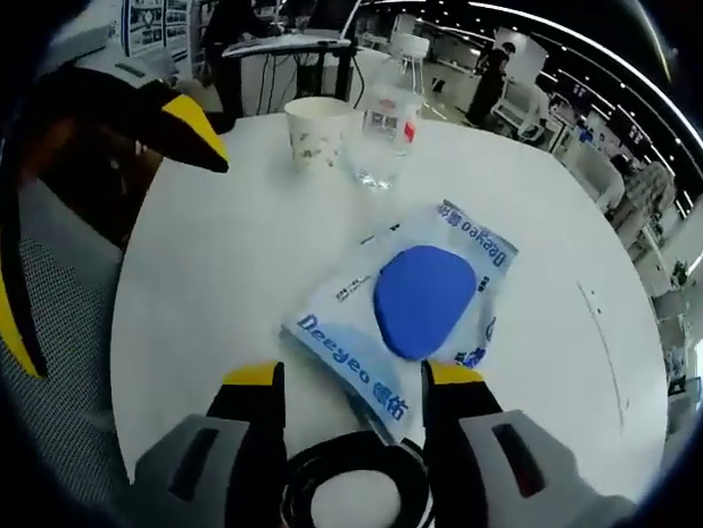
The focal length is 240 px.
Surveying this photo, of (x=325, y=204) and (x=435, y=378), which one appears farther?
(x=325, y=204)

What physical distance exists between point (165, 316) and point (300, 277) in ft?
0.380

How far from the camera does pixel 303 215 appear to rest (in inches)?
8.64

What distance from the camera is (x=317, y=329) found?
0.466 ft

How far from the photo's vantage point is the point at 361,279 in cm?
17.5

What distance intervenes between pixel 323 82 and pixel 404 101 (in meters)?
1.584

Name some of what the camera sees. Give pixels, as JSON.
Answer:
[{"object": "black tape roll", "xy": [356, 494]}]

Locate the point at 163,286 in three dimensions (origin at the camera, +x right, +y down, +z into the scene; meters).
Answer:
(-0.156, 0.019, 0.155)

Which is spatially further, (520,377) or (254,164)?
(254,164)

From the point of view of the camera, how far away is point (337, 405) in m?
0.134

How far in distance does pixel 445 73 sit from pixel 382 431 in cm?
540.7

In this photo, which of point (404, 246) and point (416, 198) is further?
point (416, 198)

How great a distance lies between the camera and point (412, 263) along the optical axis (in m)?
0.188

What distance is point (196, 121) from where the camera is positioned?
0.079 meters

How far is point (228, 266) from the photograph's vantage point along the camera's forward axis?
176 millimetres

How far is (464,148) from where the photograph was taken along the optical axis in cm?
38.5

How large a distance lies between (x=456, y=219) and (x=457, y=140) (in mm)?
287

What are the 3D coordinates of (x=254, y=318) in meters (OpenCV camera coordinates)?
(-0.069, 0.038, 0.158)
